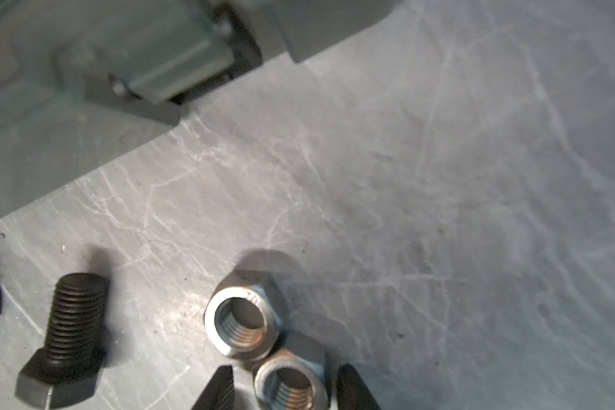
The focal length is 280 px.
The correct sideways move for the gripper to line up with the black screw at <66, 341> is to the left.
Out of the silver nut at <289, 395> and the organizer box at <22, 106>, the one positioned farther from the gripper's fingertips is the organizer box.
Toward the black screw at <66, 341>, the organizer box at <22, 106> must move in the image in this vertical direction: down.
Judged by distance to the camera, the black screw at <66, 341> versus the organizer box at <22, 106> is farther.
